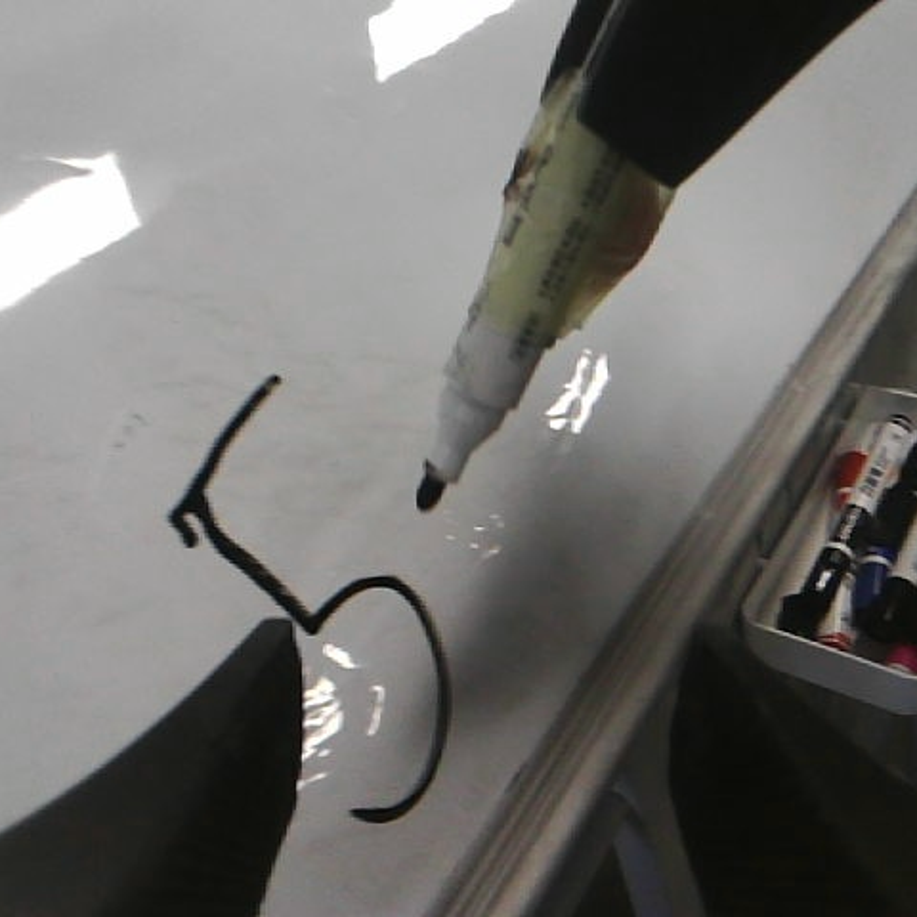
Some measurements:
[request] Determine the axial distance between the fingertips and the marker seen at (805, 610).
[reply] 28.5 cm
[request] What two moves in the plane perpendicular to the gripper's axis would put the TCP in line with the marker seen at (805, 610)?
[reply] 15.2 cm right and 16.7 cm down
